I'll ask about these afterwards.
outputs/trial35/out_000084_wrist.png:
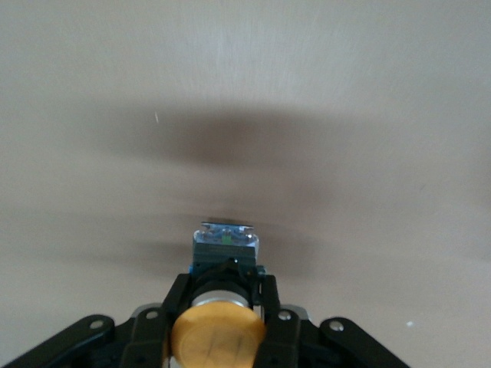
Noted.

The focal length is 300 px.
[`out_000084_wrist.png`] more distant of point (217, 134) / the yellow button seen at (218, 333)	point (217, 134)
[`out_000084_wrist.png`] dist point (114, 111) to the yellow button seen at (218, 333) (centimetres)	14
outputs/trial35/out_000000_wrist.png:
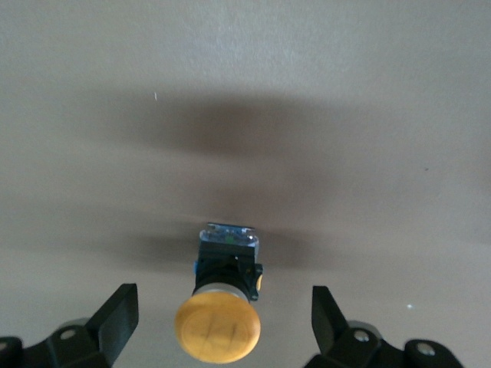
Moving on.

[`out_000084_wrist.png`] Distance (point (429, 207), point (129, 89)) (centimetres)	20
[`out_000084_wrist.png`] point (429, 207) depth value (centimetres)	19
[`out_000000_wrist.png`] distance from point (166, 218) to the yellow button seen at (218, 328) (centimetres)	9
